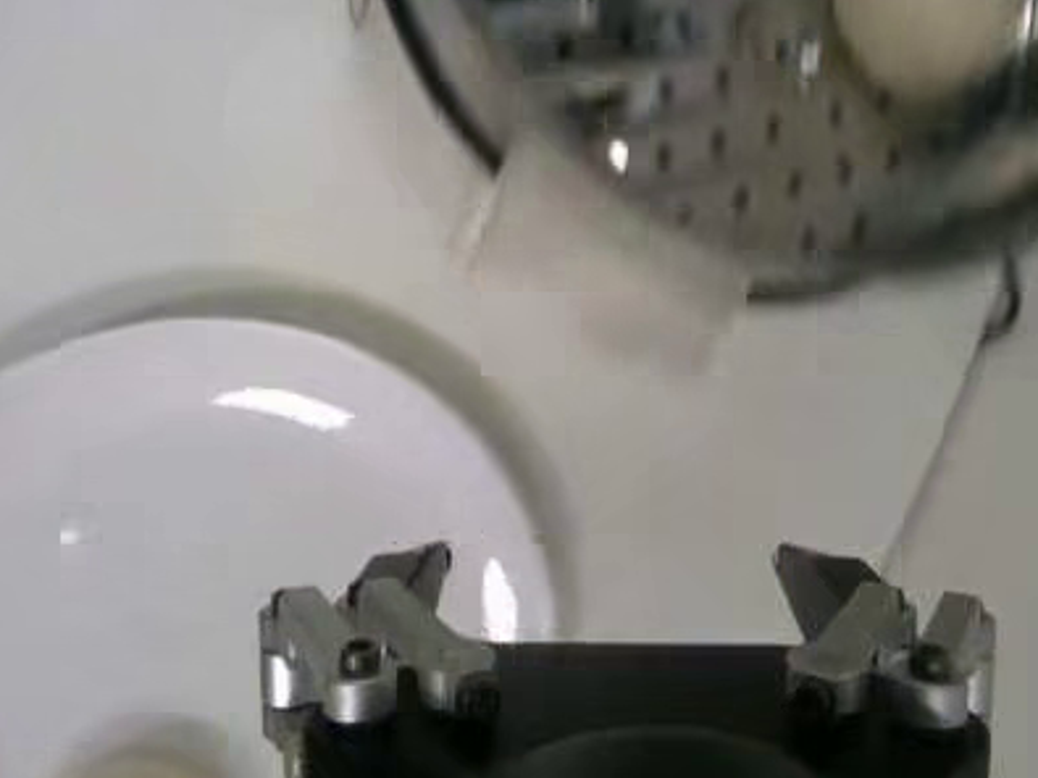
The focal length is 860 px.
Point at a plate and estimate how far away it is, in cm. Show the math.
Position in the image: (177, 471)
Edge pixels: (161, 321), (166, 745)
Size in the image = sqrt((166 - 161)^2 + (745 - 321)^2) = 424 px
Real size: about 18.8 cm
Distance from the camera = focal length * real size / size in the image = 860 * 18.8 / 424 = 38.1 cm
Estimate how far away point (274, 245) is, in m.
0.403
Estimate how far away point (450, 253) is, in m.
0.429
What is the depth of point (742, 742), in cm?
13.8
